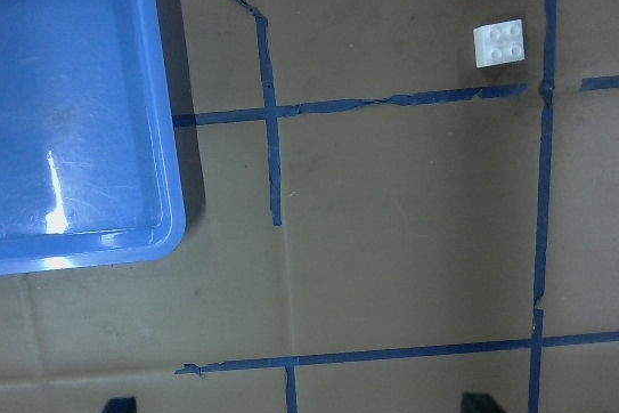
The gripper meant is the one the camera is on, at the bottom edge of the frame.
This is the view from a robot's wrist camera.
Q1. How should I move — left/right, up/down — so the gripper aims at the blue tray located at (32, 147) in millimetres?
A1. 212 millimeters to the left and 90 millimeters up to line up with the blue tray located at (32, 147).

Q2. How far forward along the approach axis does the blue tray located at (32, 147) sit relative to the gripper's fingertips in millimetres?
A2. Close to 319 millimeters.

